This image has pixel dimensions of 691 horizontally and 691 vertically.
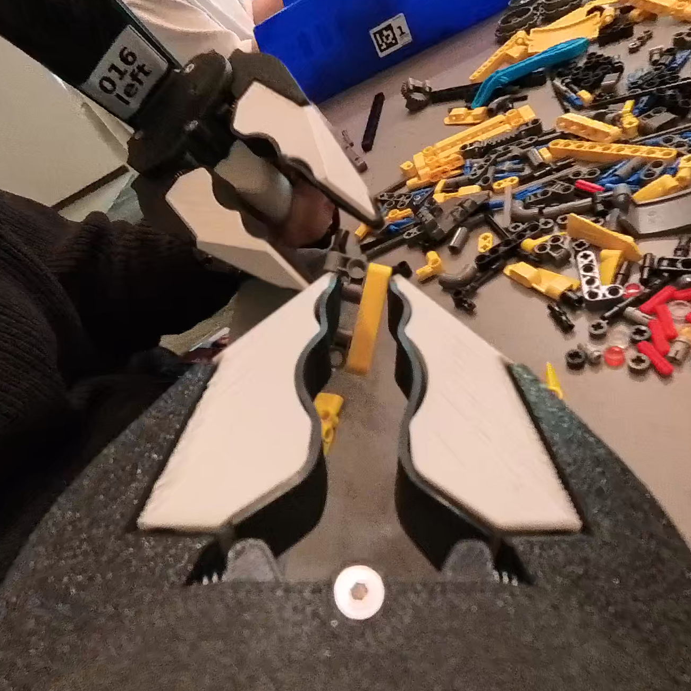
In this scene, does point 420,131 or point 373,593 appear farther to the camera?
point 420,131

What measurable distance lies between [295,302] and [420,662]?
0.085 meters

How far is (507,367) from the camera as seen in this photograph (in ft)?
0.303

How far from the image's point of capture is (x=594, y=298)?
0.180m

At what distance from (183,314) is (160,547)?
0.360 m

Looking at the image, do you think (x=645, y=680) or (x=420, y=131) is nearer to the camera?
(x=645, y=680)

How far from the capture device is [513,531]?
6.3 cm

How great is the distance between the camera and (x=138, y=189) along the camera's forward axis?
0.719ft

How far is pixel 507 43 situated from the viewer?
35.2cm

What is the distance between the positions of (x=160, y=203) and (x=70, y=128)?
13.697ft

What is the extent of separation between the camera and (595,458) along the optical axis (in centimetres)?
7.3

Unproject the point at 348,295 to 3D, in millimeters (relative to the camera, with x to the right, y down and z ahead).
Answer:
(2, -18, 148)

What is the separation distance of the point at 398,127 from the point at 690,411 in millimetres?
333

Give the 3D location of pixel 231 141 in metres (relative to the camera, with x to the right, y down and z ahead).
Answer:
(-0.058, -0.106, 0.217)

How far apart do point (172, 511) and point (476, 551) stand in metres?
0.045

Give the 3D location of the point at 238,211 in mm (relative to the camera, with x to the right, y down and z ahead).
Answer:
(-44, -58, 180)

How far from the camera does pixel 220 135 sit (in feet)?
0.694

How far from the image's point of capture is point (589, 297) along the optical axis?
0.604 feet

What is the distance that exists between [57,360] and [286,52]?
395mm

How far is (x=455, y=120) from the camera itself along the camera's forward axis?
0.335 metres
